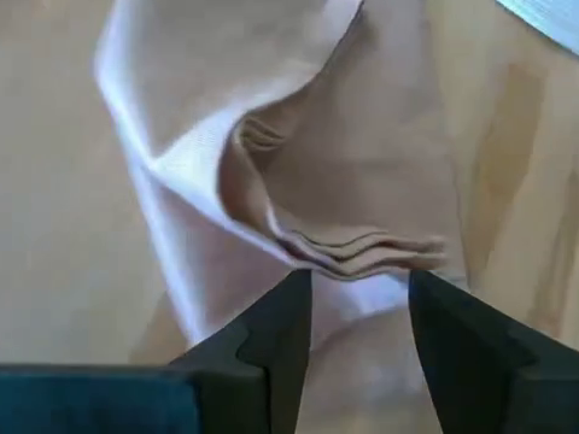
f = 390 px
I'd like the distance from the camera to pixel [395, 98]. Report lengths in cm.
~18.5 cm

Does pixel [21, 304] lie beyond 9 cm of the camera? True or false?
True

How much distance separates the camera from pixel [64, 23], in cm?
~15.6 cm

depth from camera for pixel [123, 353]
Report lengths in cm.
~14.0 cm

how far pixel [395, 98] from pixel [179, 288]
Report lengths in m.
~0.130 m

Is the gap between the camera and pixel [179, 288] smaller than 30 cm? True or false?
True

